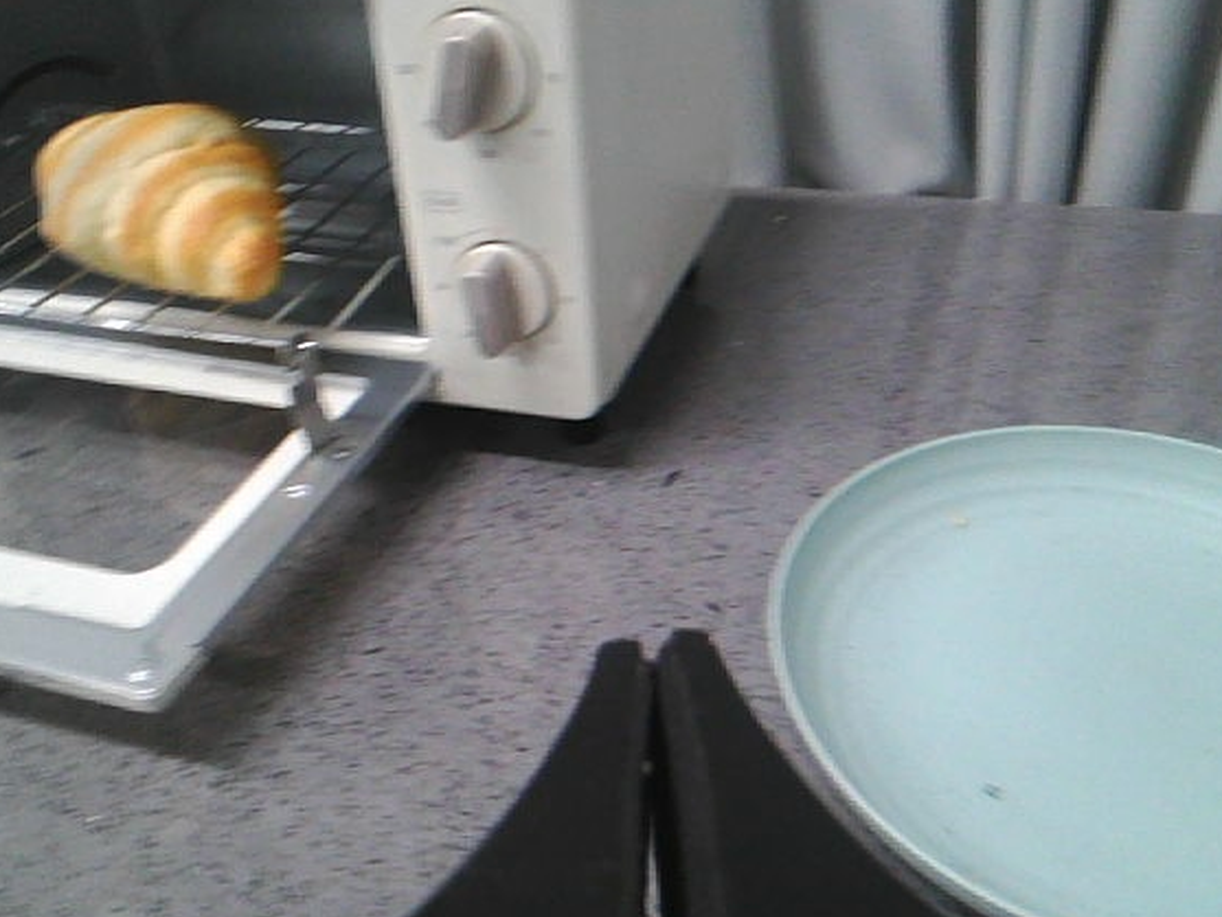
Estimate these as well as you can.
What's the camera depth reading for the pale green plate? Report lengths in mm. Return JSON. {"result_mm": 321}
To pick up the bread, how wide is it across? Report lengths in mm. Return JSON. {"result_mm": 86}
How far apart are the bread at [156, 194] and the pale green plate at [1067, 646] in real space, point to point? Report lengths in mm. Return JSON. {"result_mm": 330}
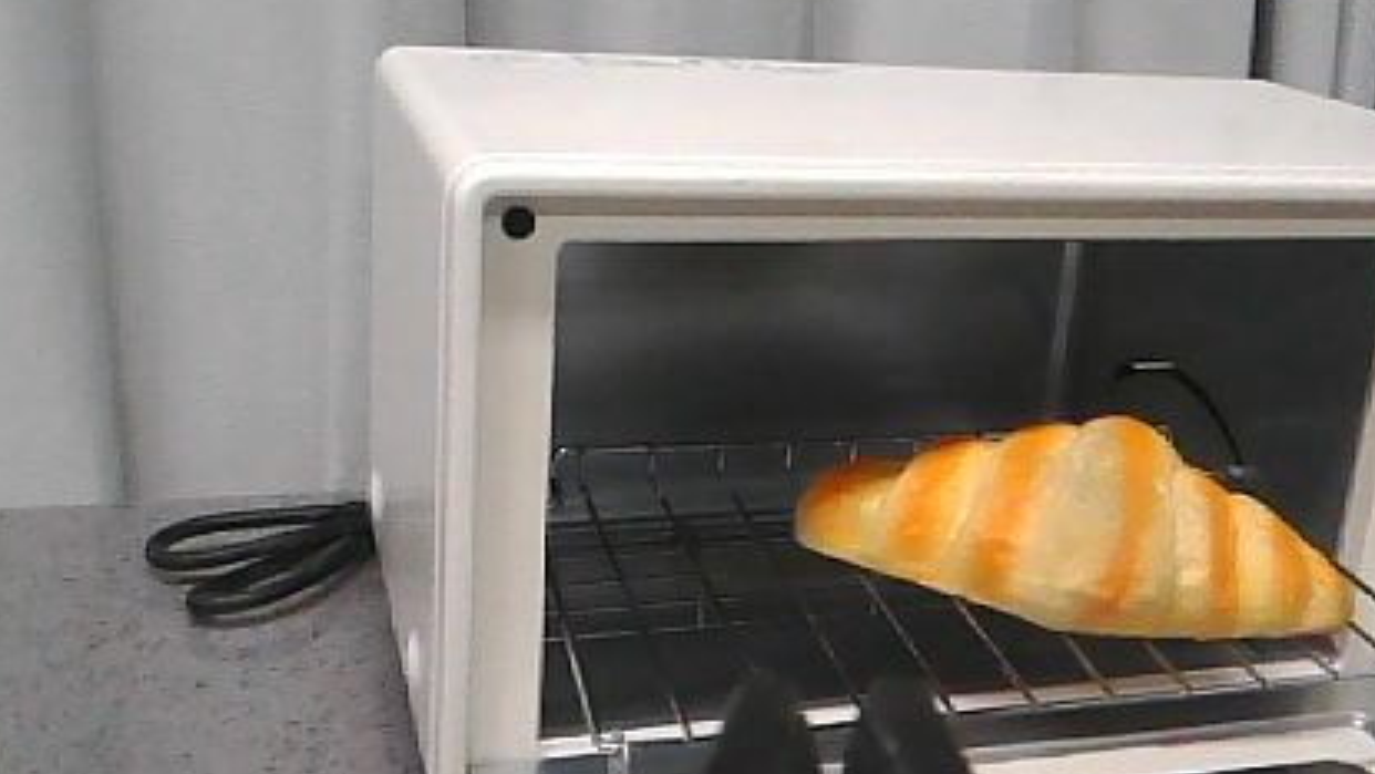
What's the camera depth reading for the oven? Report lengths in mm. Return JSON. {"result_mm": 595}
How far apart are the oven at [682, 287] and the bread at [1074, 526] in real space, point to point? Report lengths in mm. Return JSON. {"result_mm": 208}
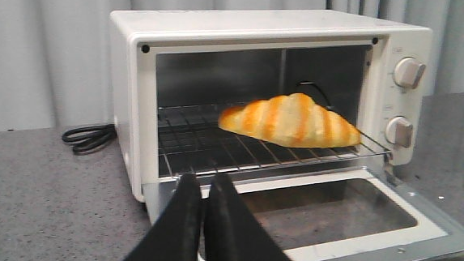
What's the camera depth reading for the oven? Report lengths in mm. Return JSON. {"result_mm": 467}
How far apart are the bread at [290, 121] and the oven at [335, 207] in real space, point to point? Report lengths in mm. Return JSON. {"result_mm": 126}
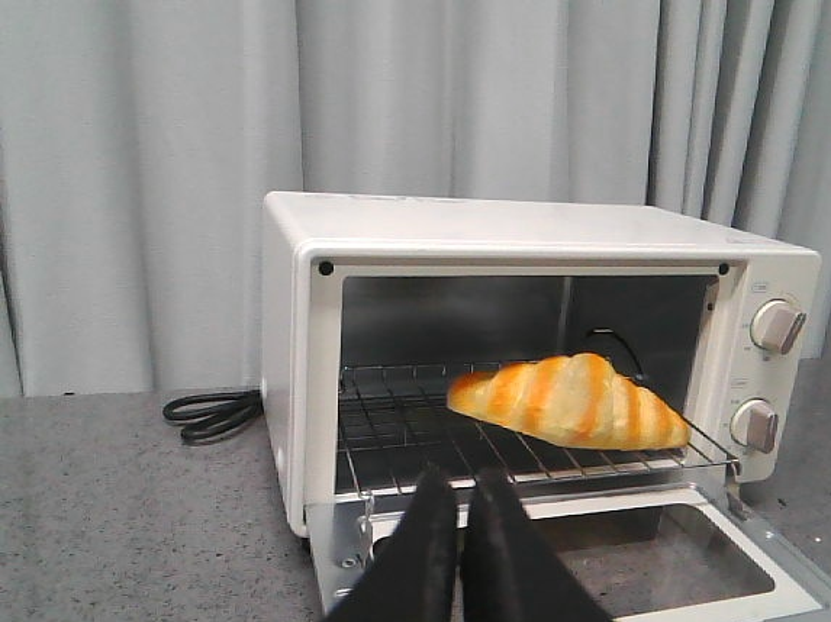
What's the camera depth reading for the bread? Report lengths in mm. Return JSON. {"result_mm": 439}
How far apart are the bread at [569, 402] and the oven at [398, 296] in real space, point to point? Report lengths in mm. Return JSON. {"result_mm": 212}
